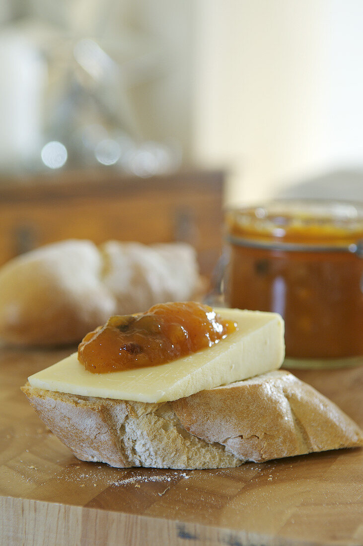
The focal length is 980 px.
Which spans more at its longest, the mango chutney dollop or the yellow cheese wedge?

The yellow cheese wedge is larger.

